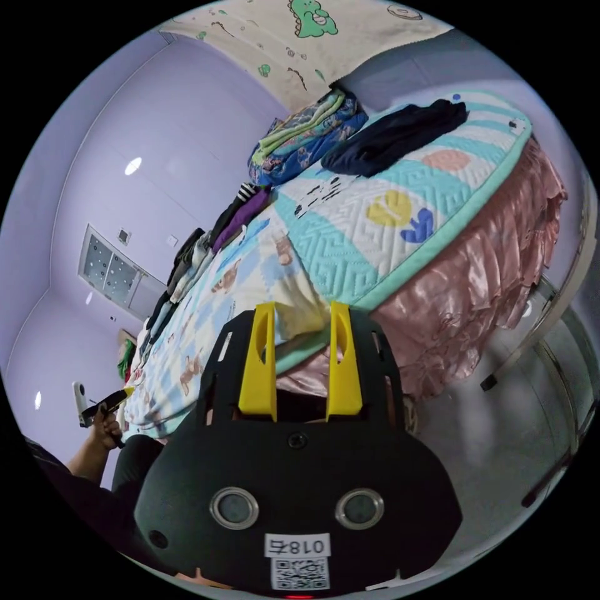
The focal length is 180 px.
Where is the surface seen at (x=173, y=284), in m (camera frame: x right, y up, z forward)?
(-0.751, 0.135, 0.880)

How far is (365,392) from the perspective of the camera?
6.4 centimetres

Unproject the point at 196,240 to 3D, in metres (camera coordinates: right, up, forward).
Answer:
(-0.652, 0.415, 0.949)

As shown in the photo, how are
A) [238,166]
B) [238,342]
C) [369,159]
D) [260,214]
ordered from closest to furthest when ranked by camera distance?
[238,342]
[369,159]
[260,214]
[238,166]

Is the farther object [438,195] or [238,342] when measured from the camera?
[438,195]

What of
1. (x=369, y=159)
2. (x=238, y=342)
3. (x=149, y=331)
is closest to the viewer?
(x=238, y=342)

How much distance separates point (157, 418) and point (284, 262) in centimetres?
55.6

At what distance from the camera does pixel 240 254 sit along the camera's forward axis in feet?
1.749

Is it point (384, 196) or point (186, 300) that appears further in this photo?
point (186, 300)

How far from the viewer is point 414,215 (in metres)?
0.163

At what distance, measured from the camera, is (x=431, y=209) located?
0.152m

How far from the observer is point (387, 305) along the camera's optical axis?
0.186 meters

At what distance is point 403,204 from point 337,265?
0.115 meters

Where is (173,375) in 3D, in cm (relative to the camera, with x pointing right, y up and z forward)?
(-33.1, -17.6, 37.0)

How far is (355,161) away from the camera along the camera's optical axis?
0.793 feet

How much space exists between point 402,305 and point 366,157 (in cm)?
25.1

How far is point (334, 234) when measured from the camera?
0.221 meters

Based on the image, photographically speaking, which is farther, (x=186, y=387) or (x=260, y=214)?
(x=260, y=214)

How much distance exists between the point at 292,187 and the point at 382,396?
0.776m

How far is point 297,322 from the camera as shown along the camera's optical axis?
193mm

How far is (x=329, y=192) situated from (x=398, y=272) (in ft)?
1.063

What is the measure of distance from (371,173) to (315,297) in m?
0.243

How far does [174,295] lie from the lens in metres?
0.908
